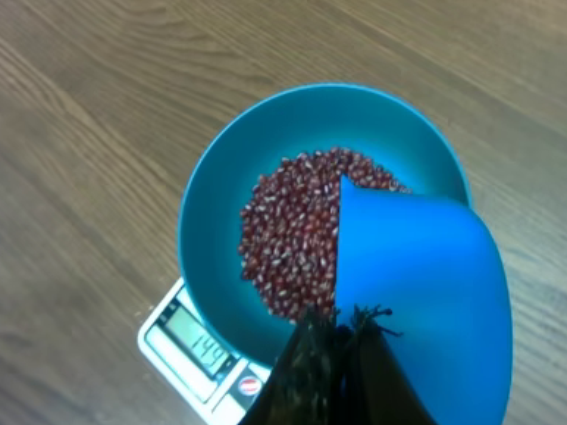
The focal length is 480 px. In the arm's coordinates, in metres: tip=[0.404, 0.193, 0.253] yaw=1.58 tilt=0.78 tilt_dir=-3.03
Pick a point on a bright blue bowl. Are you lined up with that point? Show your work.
Bright blue bowl: pixel (316, 116)
Going straight down, the gripper lands at: (387, 337)
Error right in the image ≈ -0.042 m
Error up in the image ≈ 0.136 m
Image right, in the arm's axes = (cos(yaw), sin(yaw)) = (cos(1.58), sin(1.58)) = (-0.009, 1.000)
Image up, in the arm's axes = (-sin(yaw), cos(yaw)) = (-1.000, -0.009)
Move = error right × image right + error up × image up = -0.042 × (-0.009, 1.000) + 0.136 × (-1.000, -0.009) = (-0.136, -0.043) m
New position = tip + move = (0.404, 0.193) + (-0.136, -0.043) = (0.268, 0.150) m
Length of the move = √((-0.136)² + (-0.043)²) = 0.143 m
Lined up (within 0.02 m)? 0.143 ≥ 0.02, so no
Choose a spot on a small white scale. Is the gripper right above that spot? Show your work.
Small white scale: pixel (218, 381)
Going straight down, the gripper lands at: (387, 337)
Error right in the image ≈ -0.115 m
Error up in the image ≈ -0.030 m
Image right, in the arm's axes = (cos(yaw), sin(yaw)) = (cos(1.58), sin(1.58)) = (-0.009, 1.000)
Image up, in the arm's axes = (-sin(yaw), cos(yaw)) = (-1.000, -0.009)
Move = error right × image right + error up × image up = -0.115 × (-0.009, 1.000) + (-0.030) × (-1.000, -0.009) = (0.031, -0.115) m
New position = tip + move = (0.404, 0.193) + (0.031, -0.115) = (0.435, 0.078) m
Length of the move = √(0.031² + (-0.115)²) = 0.119 m
Lined up (within 0.02 m)? 0.119 ≥ 0.02, so no
